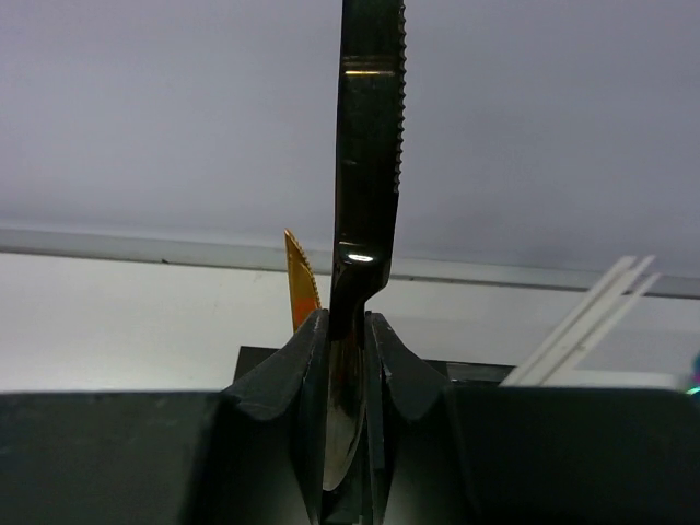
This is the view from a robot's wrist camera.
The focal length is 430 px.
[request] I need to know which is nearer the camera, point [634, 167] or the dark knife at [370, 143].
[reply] Of point [634, 167] and the dark knife at [370, 143], the lower depth value goes to the dark knife at [370, 143].
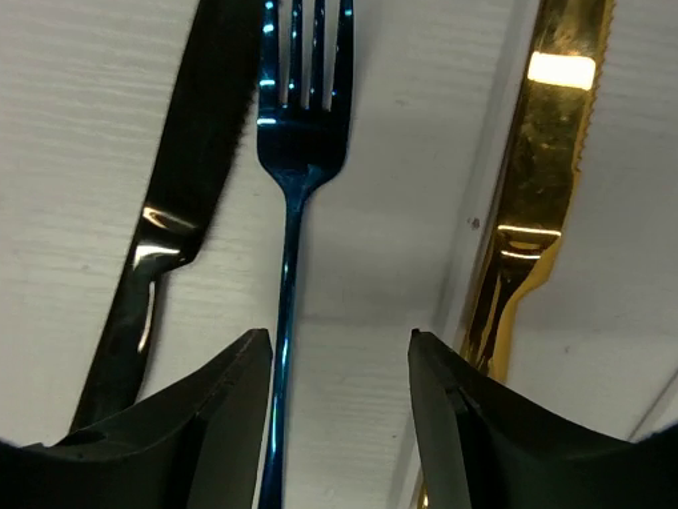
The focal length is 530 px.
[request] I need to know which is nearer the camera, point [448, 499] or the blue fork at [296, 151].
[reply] Of point [448, 499] and the blue fork at [296, 151], the lower depth value goes to point [448, 499].
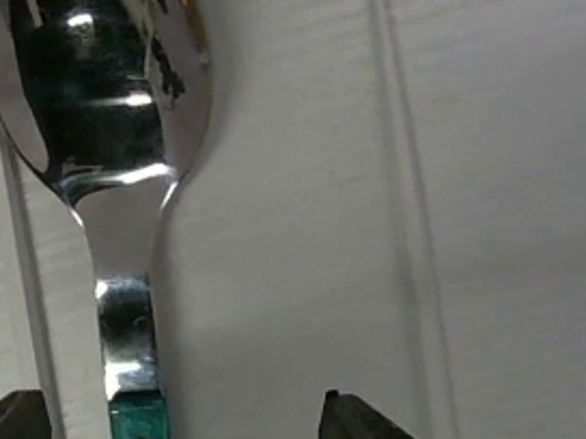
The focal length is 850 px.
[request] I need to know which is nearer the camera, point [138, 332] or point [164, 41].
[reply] Of point [138, 332] and point [164, 41], the lower depth value goes to point [164, 41].
